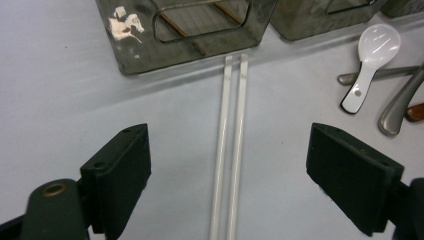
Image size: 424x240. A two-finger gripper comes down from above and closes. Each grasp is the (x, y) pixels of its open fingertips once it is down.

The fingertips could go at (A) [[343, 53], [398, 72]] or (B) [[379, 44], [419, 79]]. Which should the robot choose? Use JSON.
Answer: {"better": "A", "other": "finger_hits_object"}

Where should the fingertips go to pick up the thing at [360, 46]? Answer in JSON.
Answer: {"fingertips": [[345, 64], [384, 81]]}

